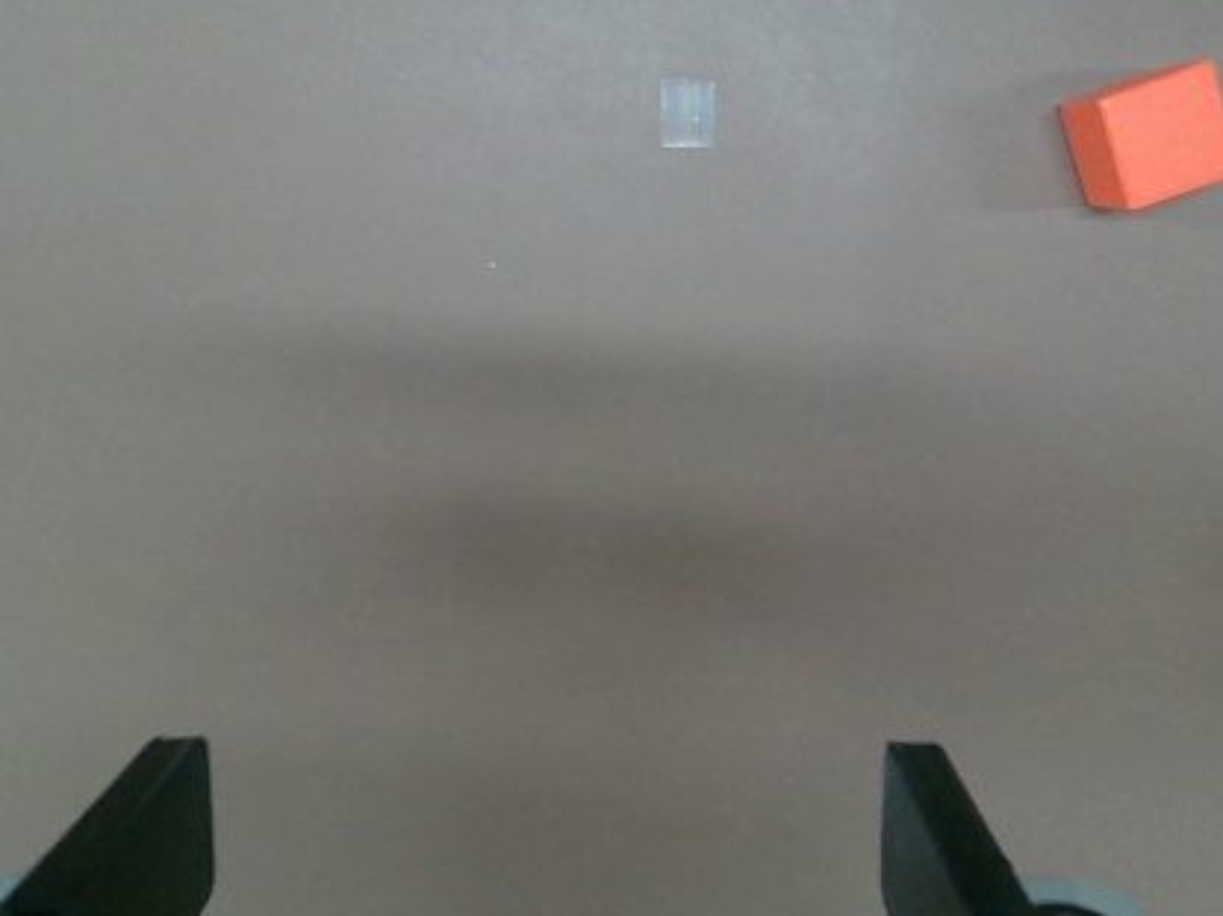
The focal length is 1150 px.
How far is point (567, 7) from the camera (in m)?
0.514
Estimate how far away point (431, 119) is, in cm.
52.3
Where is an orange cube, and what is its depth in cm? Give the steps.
Pixel: (1153, 139)
Opposite edges: (1135, 82), (1169, 194)
Size in the image = √((1169 - 1135)² + (194 - 82)²) = 117 px
Real size ≈ 4.9 cm
Depth = focal length · real size / size in the image = 1150 · 4.9 / 117 = 48.2 cm
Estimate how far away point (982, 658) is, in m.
0.554
